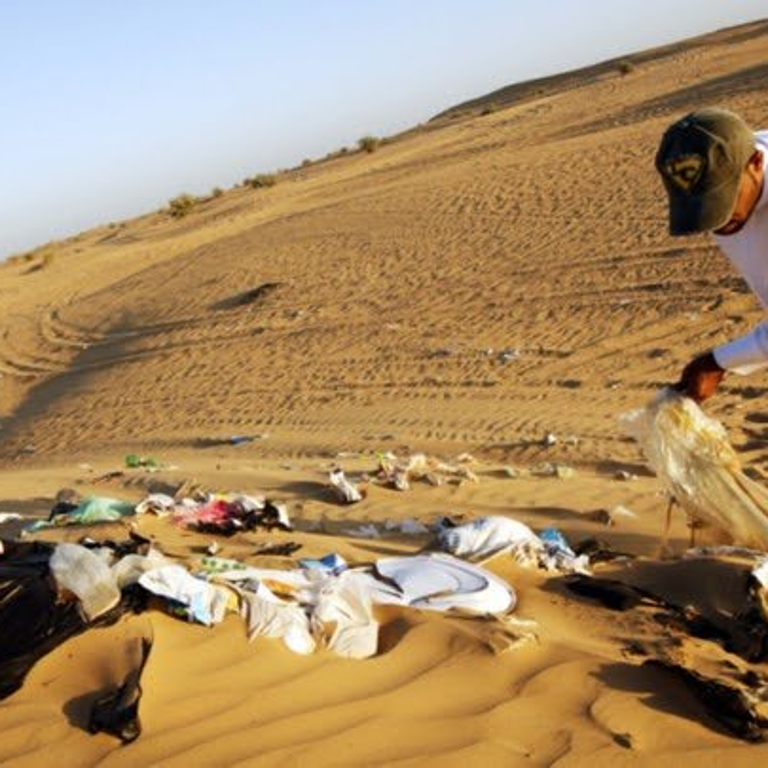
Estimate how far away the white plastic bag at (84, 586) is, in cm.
324.4
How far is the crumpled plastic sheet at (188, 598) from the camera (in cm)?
338.7
